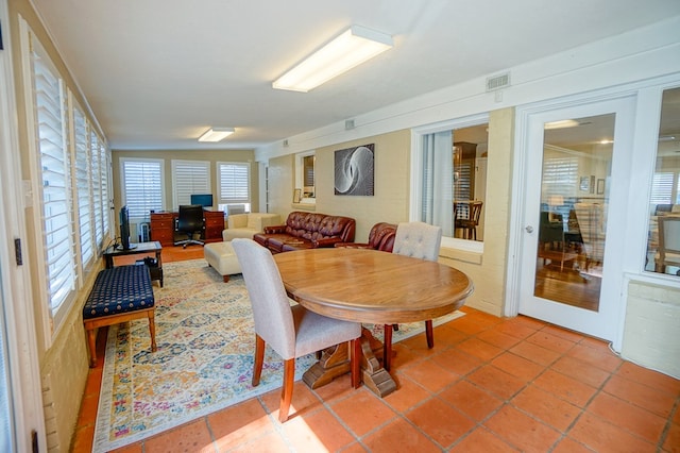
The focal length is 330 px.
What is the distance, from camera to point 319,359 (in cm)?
228

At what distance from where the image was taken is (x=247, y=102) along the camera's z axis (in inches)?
155

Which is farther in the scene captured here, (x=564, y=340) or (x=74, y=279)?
(x=564, y=340)

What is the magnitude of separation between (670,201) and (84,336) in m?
4.11

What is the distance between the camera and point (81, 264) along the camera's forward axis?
240 centimetres

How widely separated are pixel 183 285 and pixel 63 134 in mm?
2471

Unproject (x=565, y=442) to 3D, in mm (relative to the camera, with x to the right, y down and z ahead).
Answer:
(1114, 1067, 1609)

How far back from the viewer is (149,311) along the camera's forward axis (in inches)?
94.5

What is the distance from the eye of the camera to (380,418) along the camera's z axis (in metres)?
1.77

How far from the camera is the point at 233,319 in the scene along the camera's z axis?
3.10 metres

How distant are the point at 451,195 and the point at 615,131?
1650 mm

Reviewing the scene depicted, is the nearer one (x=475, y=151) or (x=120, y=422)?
(x=120, y=422)

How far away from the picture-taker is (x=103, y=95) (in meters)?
3.50

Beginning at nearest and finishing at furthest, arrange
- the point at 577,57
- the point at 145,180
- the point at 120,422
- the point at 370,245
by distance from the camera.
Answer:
the point at 120,422
the point at 577,57
the point at 370,245
the point at 145,180

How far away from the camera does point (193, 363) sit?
233 cm

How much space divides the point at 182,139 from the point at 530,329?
6.47m

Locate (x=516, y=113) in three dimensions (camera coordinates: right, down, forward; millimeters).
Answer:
(1635, -1046, 3014)

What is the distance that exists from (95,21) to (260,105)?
7.01ft

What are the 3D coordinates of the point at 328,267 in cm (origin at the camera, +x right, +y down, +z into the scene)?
(-8, 28, 227)

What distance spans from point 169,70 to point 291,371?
2718 mm

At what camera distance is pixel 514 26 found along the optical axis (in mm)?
2182

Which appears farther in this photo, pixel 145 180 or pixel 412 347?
pixel 145 180

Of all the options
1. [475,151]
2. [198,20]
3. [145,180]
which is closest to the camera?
[198,20]
